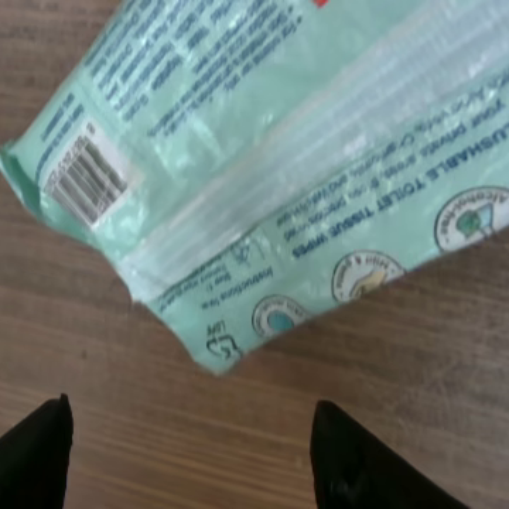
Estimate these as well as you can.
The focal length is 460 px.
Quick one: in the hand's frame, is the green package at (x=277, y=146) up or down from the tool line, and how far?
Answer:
Up by 57 mm.
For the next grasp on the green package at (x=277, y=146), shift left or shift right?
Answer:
Right.
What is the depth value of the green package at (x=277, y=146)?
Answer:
About 72 mm.
